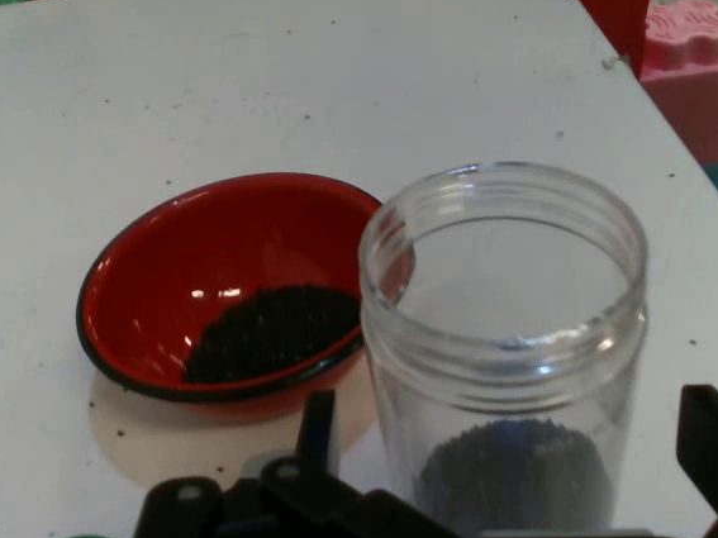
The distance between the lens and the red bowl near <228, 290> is 420 millimeters.
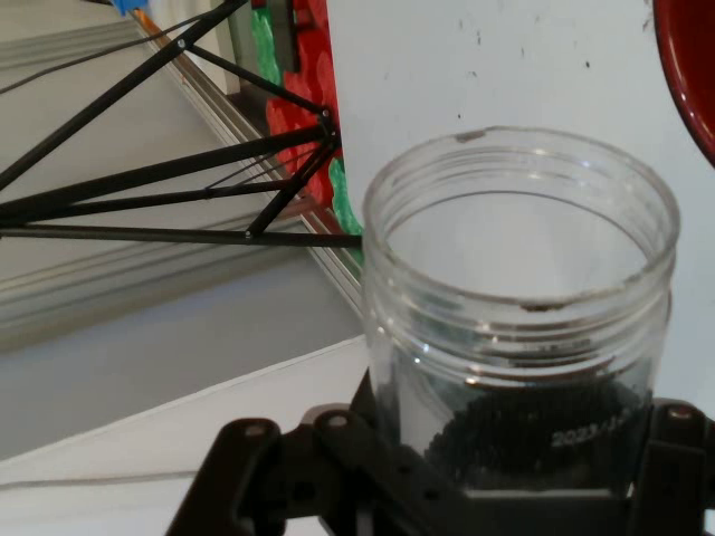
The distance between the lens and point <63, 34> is 2343 millimeters.
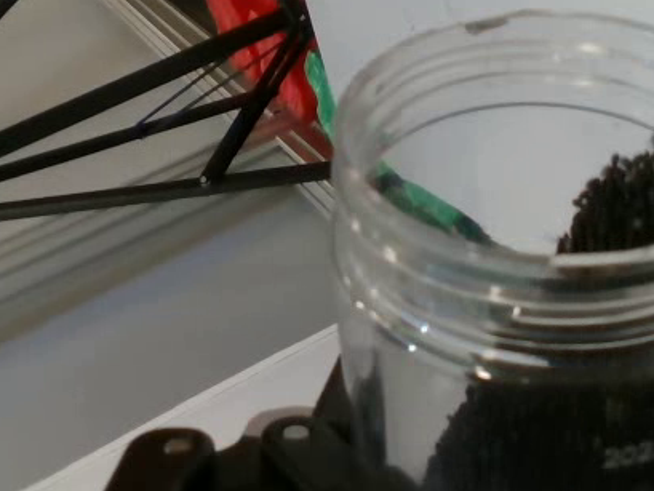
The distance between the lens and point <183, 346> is 934 millimeters.
